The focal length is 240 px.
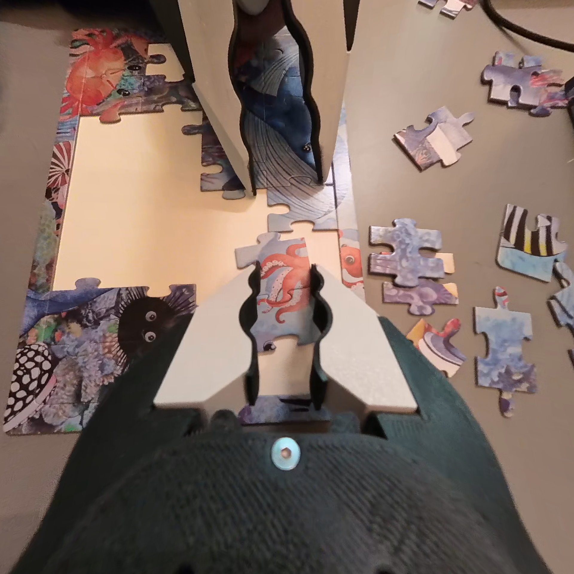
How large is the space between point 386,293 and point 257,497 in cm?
13.6

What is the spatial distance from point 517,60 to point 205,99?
249 mm

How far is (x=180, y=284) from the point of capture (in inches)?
6.16

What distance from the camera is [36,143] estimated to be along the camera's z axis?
0.179 metres

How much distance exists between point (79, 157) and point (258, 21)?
0.511 feet

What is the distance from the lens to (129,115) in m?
0.184

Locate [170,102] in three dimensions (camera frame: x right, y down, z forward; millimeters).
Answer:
(-90, -143, 186)

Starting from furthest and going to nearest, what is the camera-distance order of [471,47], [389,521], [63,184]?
[471,47]
[63,184]
[389,521]

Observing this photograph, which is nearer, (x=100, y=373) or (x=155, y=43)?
(x=100, y=373)

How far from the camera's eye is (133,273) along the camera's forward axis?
0.520 ft

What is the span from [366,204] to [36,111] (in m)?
0.261

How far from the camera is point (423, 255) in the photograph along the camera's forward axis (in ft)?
0.532

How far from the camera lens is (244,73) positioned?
0.627 feet

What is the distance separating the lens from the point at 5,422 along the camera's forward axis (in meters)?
0.140

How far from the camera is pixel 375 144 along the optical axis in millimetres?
178

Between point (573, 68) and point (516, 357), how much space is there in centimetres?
23.5

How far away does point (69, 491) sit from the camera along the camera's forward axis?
48mm

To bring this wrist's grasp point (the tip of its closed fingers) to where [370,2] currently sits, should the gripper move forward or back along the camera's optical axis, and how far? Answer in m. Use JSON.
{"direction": "forward", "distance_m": 0.054}

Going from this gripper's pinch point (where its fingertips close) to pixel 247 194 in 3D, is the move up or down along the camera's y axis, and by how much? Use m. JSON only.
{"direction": "up", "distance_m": 0.051}

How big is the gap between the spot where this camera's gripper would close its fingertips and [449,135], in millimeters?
156

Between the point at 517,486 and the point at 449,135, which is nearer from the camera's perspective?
the point at 517,486

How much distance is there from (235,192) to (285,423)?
0.503 ft

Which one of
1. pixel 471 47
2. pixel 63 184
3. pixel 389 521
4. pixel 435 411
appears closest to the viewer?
pixel 389 521

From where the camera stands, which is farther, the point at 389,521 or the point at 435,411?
the point at 435,411

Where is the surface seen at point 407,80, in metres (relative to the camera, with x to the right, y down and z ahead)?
(0.095, -0.163, 0.190)

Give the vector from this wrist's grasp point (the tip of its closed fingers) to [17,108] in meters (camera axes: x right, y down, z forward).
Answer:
(-0.209, -0.124, 0.034)

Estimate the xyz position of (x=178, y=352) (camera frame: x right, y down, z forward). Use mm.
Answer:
(-35, 21, 78)
